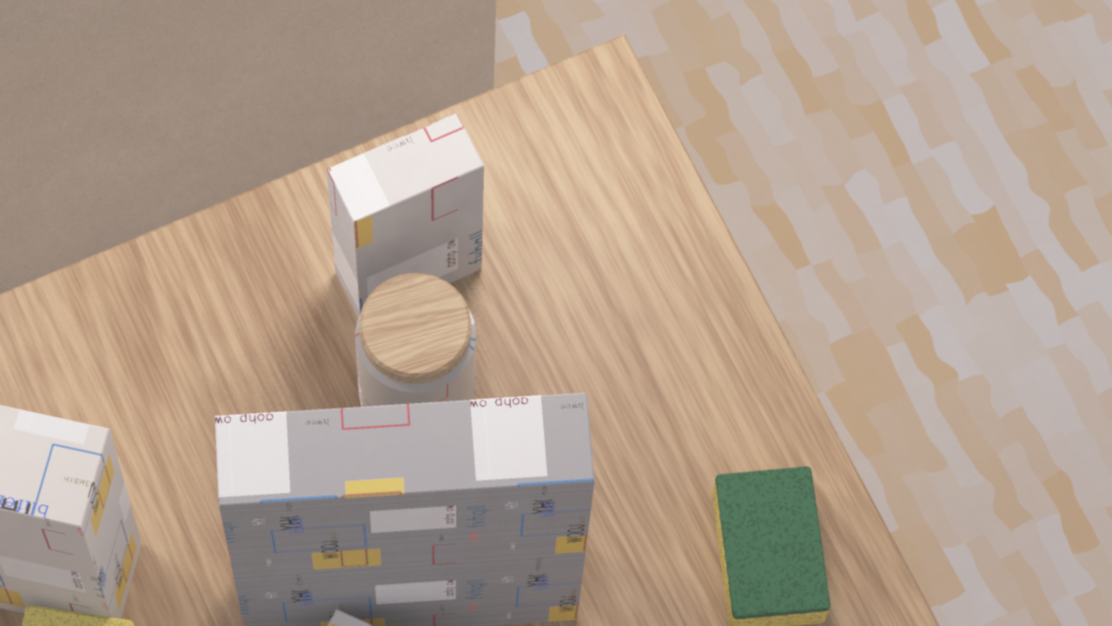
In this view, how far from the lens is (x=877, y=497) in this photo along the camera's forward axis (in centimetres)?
275.3

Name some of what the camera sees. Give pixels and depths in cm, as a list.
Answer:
- jar (415, 343): 200.3 cm

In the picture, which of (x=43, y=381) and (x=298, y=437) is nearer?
(x=298, y=437)

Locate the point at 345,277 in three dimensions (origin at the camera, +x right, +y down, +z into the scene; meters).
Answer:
(-0.134, -0.022, 2.117)

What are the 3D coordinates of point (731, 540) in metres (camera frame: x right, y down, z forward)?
(0.108, 0.140, 2.058)

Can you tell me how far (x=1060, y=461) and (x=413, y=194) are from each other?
0.946 m

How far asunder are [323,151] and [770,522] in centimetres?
77.5

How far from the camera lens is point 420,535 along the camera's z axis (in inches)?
74.20

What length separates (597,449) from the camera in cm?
211.2

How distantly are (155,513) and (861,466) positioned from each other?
2.764 feet

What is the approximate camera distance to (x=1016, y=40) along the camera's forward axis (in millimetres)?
2912

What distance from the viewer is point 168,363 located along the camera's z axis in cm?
212.4

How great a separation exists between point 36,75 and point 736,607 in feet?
2.235

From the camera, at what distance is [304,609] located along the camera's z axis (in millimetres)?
2002

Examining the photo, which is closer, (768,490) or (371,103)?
(768,490)

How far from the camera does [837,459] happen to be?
2.114 metres

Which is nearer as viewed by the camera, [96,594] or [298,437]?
[298,437]

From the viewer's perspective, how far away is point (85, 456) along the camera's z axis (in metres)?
1.874
